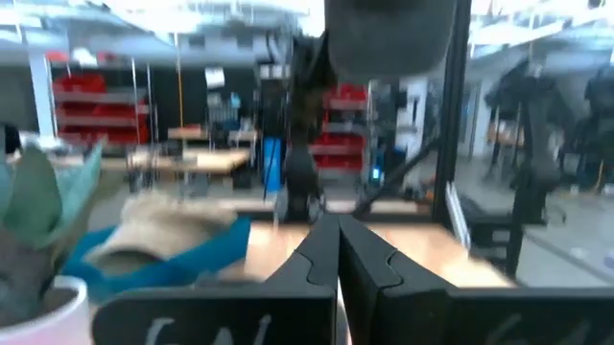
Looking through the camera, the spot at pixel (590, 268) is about 248 centimeters away.
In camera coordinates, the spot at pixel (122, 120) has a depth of 382 centimeters.
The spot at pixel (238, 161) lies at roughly 231 centimeters from the camera.
